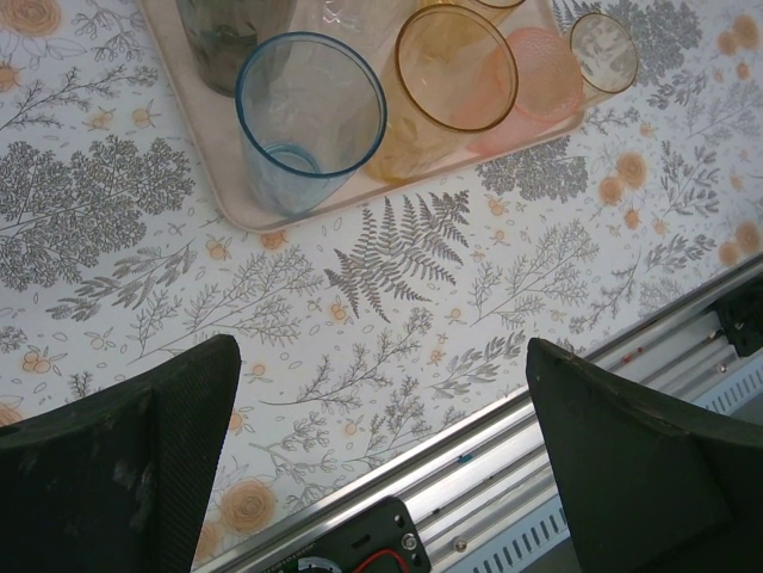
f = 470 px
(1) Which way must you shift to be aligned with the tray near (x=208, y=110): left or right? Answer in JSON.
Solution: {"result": "left"}
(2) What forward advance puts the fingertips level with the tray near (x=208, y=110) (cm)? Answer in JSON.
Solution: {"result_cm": 26.5}
